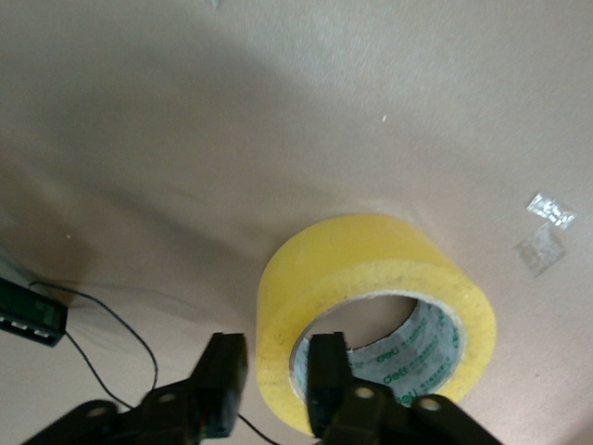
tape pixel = (x=375, y=311)
